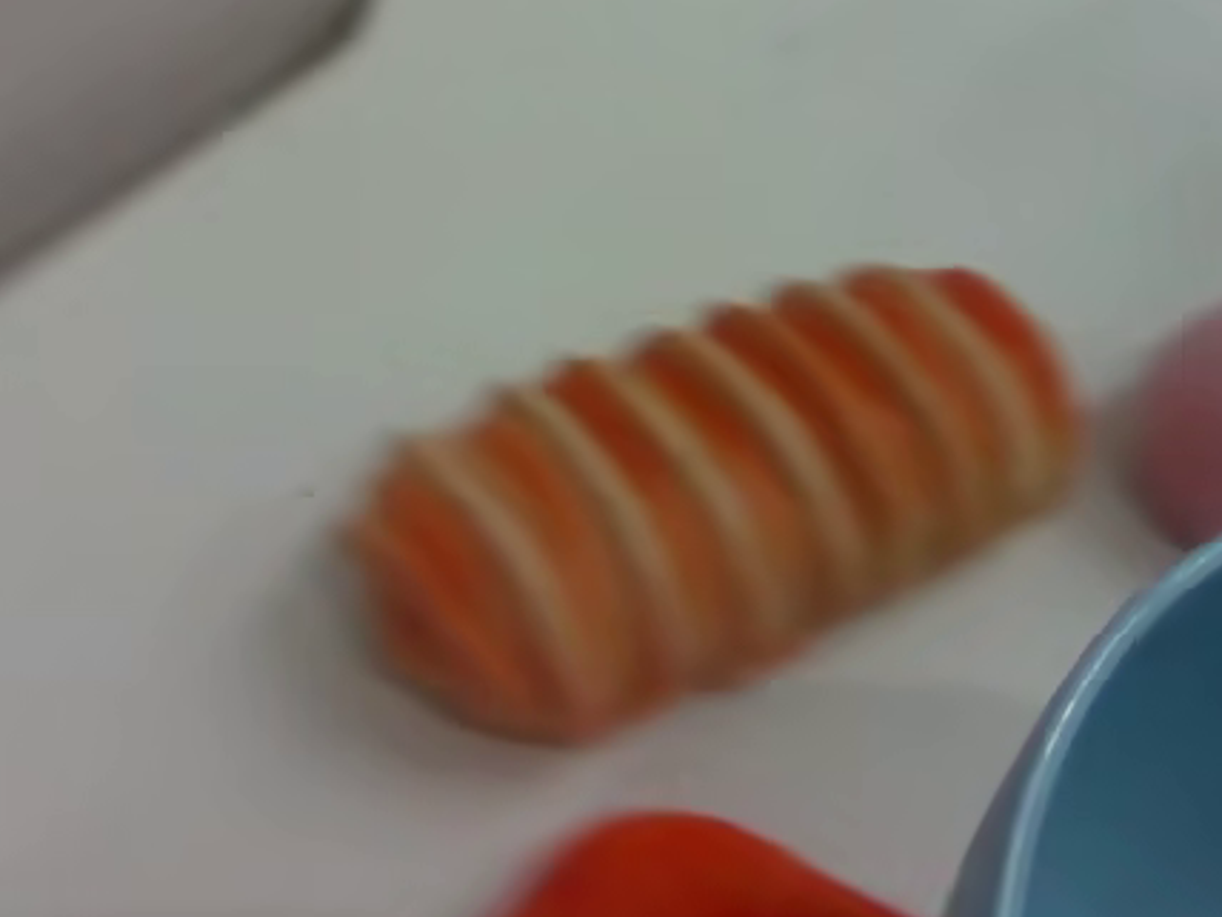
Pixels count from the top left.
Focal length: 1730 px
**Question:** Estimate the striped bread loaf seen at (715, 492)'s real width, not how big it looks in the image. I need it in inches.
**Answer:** About 2.5 in

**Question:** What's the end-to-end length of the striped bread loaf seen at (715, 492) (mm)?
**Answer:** About 142 mm

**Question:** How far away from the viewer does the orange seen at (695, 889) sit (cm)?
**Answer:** About 23.4 cm

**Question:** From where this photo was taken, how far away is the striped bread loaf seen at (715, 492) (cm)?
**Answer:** About 30.0 cm

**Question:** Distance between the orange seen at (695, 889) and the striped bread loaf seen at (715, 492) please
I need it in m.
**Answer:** About 0.081 m

